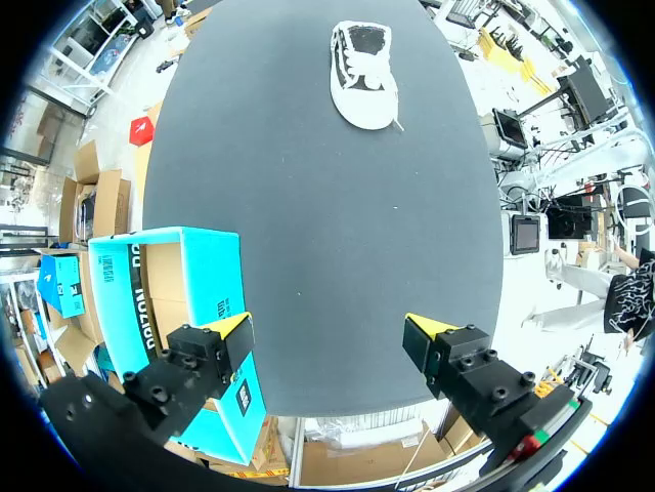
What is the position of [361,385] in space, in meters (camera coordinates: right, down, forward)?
(0.056, 0.255, 0.317)

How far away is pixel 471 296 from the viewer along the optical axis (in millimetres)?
320

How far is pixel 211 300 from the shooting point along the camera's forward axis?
0.680ft

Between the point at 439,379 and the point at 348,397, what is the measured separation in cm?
33.0

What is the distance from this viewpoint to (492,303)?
1.055ft

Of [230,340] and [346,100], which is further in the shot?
[346,100]

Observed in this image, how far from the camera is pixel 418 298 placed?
0.317 meters

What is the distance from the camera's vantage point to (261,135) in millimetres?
310

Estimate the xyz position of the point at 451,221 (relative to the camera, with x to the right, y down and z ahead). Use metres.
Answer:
(0.202, -0.032, 0.317)

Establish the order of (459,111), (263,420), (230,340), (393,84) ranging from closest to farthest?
(230,340) → (393,84) → (263,420) → (459,111)

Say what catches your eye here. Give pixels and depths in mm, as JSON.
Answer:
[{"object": "shoebox", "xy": [174, 297], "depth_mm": 304}, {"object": "sneaker", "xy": [365, 75], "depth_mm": 241}, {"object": "bare dark table mat", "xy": [338, 236], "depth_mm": 313}]

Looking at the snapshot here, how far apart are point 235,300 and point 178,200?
0.679 ft

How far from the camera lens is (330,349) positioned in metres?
0.315

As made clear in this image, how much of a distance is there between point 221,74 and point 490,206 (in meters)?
0.596

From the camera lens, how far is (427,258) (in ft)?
1.040

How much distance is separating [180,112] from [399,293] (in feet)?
1.771

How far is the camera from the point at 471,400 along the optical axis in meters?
0.047

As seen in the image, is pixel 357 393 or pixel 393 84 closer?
pixel 393 84
